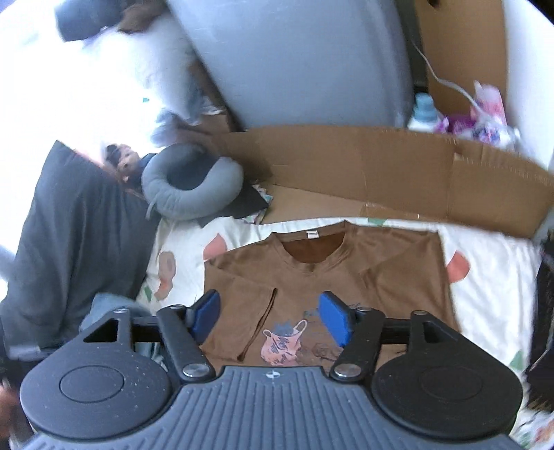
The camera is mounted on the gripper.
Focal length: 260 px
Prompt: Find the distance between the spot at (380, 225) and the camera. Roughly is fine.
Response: Depth: 59 centimetres.

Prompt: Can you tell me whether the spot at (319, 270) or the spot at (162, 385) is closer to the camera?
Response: The spot at (162, 385) is the nearer one.

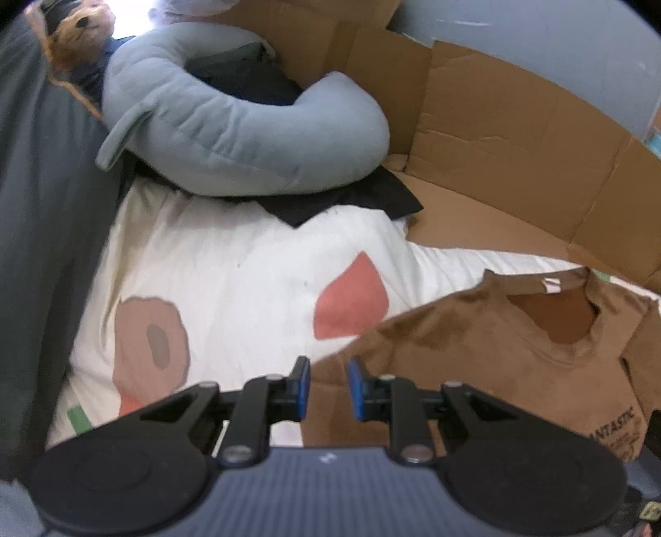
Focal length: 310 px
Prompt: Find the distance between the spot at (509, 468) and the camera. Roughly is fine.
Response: Depth: 4 centimetres.

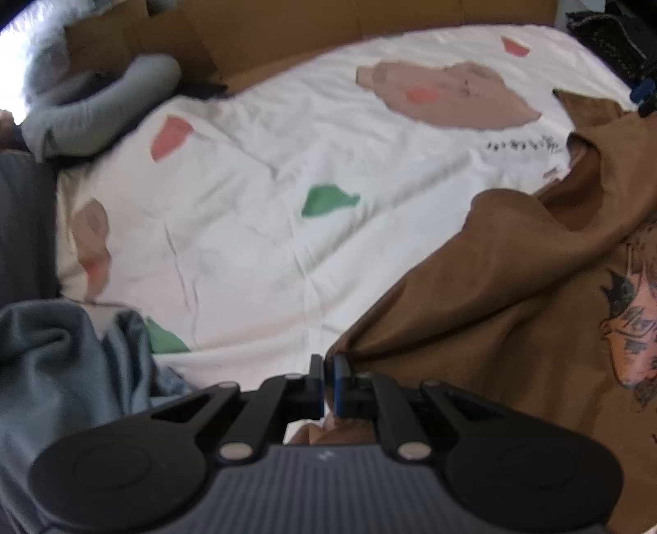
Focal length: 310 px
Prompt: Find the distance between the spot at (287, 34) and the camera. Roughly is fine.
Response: Depth: 42 centimetres.

